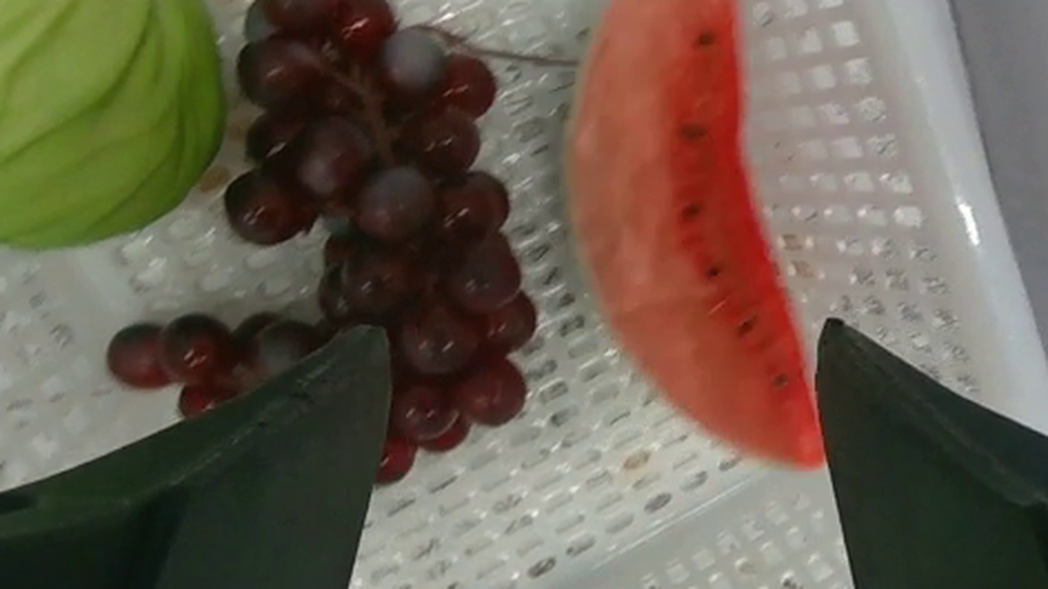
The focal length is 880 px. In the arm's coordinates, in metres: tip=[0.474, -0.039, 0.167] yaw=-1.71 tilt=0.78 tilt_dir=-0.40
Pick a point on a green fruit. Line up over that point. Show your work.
Green fruit: pixel (61, 65)
Spot straight below the gripper: (525, 263)
Gap right in the picture ≈ -0.096 m
Gap up in the picture ≈ 0.048 m
Picture right, in the arm's axes = (cos(yaw), sin(yaw)) = (cos(-1.71), sin(-1.71)) = (-0.139, -0.990)
Picture up, in the arm's axes = (-sin(yaw), cos(yaw)) = (0.990, -0.139)
Move = gap right · picture right + gap up · picture up = -0.096 · (-0.139, -0.990) + 0.048 · (0.990, -0.139) = (0.061, 0.088) m
Target = tip + move = (0.474, -0.039) + (0.061, 0.088) = (0.535, 0.049) m
Length of the move = √(0.061² + 0.088²) = 0.107 m
Lined up to begin with (within 0.02 m)? 0.107 ≥ 0.02, so no
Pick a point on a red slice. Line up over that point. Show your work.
Red slice: pixel (671, 245)
Spot straight below the gripper: (525, 263)
Gap right in the picture ≈ 0.041 m
Gap up in the picture ≈ 0.003 m
Picture right, in the arm's axes = (cos(yaw), sin(yaw)) = (cos(-1.71), sin(-1.71)) = (-0.139, -0.990)
Picture up, in the arm's axes = (-sin(yaw), cos(yaw)) = (0.990, -0.139)
Move = gap right · picture right + gap up · picture up = 0.041 · (-0.139, -0.990) + 0.003 · (0.990, -0.139) = (-0.003, -0.041) m
Target = tip + move = (0.474, -0.039) + (-0.003, -0.041) = (0.471, -0.080) m
Length of the move = √((-0.003)² + (-0.041)²) = 0.041 m
Lined up to begin with (within 0.02 m)? 0.041 ≥ 0.02, so no
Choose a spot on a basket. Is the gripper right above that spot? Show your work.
Basket: pixel (589, 583)
Spot straight below the gripper: (525, 263)
Gap right in the picture ≈ 0.030 m
Gap up in the picture ≈ -0.127 m
Picture right, in the arm's axes = (cos(yaw), sin(yaw)) = (cos(-1.71), sin(-1.71)) = (-0.139, -0.990)
Picture up, in the arm's axes = (-sin(yaw), cos(yaw)) = (0.990, -0.139)
Move = gap right · picture right + gap up · picture up = 0.030 · (-0.139, -0.990) + (-0.127) · (0.990, -0.139) = (-0.130, -0.012) m
Target = tip + move = (0.474, -0.039) + (-0.130, -0.012) = (0.344, -0.051) m
Length of the move = √((-0.130)² + (-0.012)²) = 0.131 m
Lined up (within 0.02 m)? 0.131 ≥ 0.02, so no
